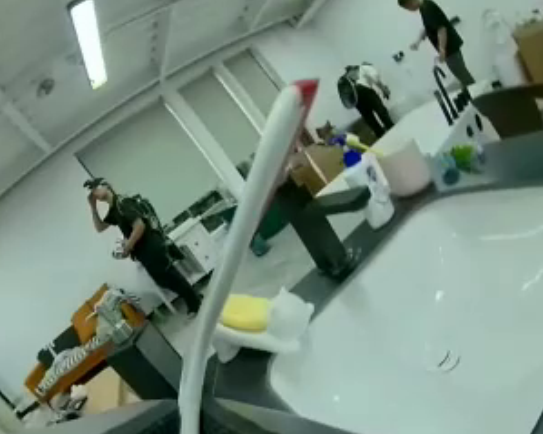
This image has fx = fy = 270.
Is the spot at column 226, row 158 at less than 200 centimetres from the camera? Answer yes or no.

No

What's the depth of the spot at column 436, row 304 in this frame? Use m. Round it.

Approximately 0.34 metres.

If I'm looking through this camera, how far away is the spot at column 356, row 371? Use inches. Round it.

The depth is 12 inches.

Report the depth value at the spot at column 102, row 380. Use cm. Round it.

Its depth is about 117 centimetres.

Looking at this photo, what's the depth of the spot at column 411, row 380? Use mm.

Around 267 millimetres.

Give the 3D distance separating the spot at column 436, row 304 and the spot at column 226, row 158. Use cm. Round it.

That's roughly 398 centimetres.

